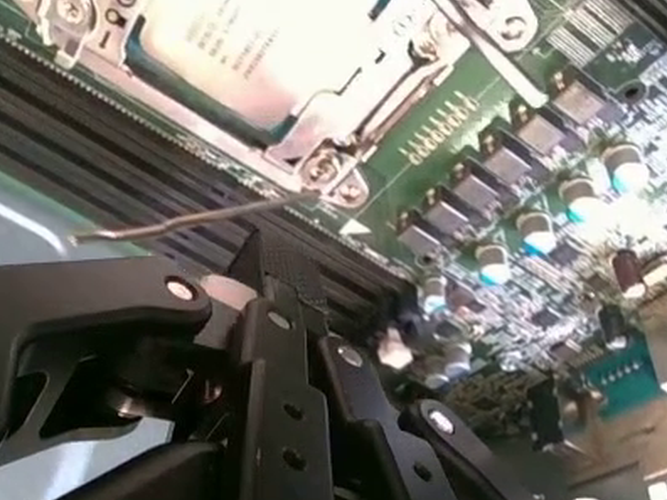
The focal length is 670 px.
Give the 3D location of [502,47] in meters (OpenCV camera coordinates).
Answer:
(0.036, -0.043, 0.151)

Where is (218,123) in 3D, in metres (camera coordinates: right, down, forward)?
(-0.029, -0.031, 0.164)

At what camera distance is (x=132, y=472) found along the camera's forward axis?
7.5 cm

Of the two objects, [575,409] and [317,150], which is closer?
[317,150]

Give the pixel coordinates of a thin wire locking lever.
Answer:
(187, 218)

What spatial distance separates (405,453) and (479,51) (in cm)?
9.4

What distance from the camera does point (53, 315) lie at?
0.083 m

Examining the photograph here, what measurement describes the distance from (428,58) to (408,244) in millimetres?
52

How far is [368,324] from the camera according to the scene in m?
0.205

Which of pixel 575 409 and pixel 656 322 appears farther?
pixel 575 409

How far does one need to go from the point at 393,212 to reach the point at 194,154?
0.183ft

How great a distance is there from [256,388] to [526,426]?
17.1cm

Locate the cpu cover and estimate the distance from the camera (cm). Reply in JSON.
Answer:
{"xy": [388, 76], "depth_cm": 15.2}

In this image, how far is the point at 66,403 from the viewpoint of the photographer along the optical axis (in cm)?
9.7

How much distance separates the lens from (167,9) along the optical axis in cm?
14.2

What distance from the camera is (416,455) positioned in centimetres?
9.7

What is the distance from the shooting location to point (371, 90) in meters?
0.154

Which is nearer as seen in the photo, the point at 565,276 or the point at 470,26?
the point at 470,26

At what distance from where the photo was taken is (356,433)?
0.326ft
